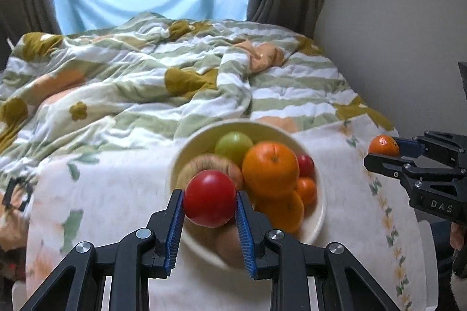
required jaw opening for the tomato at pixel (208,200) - 1.2 inches
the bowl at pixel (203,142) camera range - 10.9 inches
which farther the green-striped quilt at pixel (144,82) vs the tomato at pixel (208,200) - the green-striped quilt
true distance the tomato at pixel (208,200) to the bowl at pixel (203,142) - 7.0 inches
